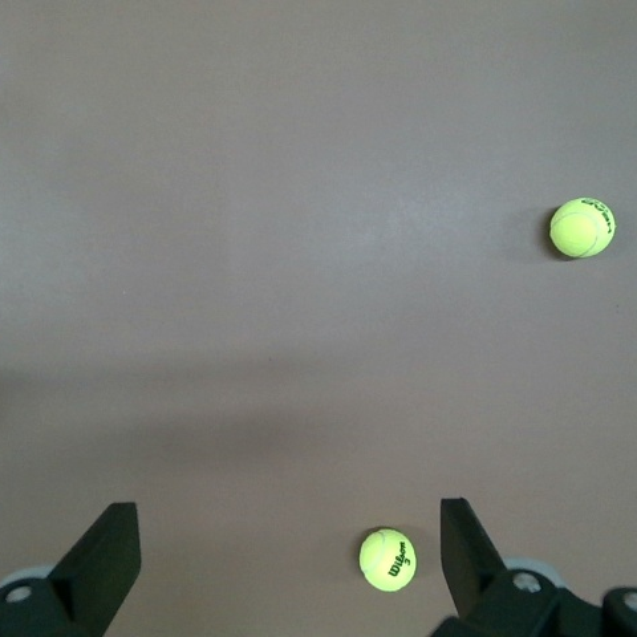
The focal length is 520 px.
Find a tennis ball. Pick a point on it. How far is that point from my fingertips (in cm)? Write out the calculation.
Where the fingertips would meet: pixel (290, 507), depth ≈ 16.4 cm
Tennis ball: pixel (581, 222), depth ≈ 56.2 cm
Ahead = object depth - fingertip depth = 56.2 - 16.4 = 39.8 cm
Right of the fingertips ≈ 29.5 cm
Down from the fingertips ≈ -16.8 cm
Distance = sqrt(ahead^2 + right^2 + down^2) = sqrt(39.8^2 + 29.5^2 + (-16.8)^2) = 52.3 cm
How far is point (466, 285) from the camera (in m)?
0.626
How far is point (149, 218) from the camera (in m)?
0.627
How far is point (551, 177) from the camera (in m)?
0.613
